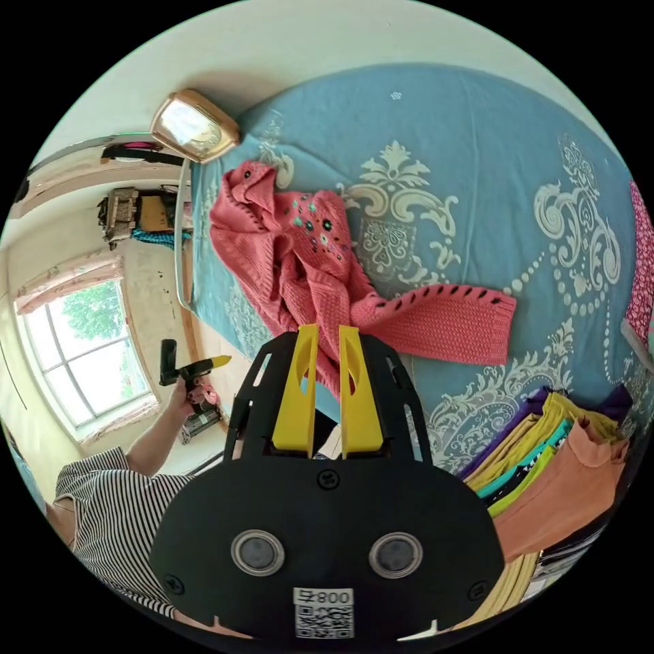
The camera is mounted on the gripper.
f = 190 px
> Could you tell me how far apart pixel (340, 202) and pixel (450, 302) really are? Measure in cm. Roughly is fine.
24 centimetres
> What's the distance between pixel (391, 183) and pixel (318, 317)? Measure in cm. Roughly is fine.
26 centimetres
> Calculate the distance from pixel (397, 470) to pixel (178, 454). Measure in cm. Roughly is fine.
418 centimetres
> Which one is more distant from the lens: pixel (340, 202) or pixel (178, 454)?
pixel (178, 454)
> What's the camera depth reading for pixel (450, 302)? Measure in cm. Roughly is fine.
25 centimetres
> Can you tell how far pixel (318, 317) is from the camera? Measure in cm. Roughly is fine.
32 centimetres
> Let me know the depth of pixel (439, 353). Measure in cm. Roughly is fine.
27 centimetres
